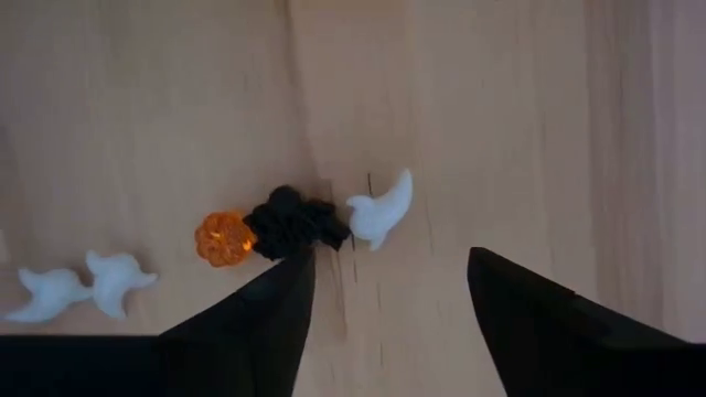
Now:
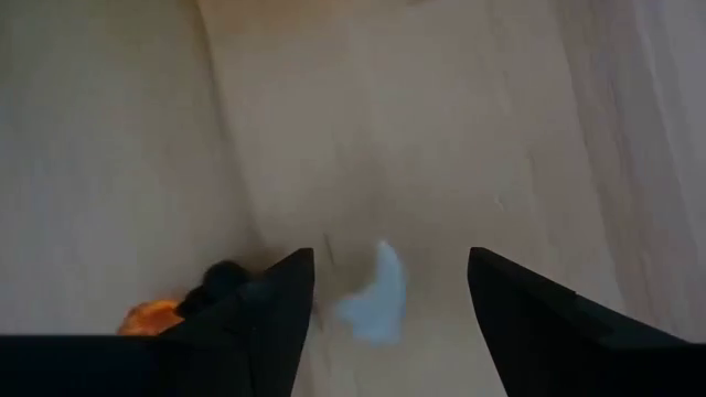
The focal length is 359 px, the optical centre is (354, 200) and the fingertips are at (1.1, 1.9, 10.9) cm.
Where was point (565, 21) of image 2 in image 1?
[591, 20]
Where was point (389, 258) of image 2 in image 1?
[407, 183]
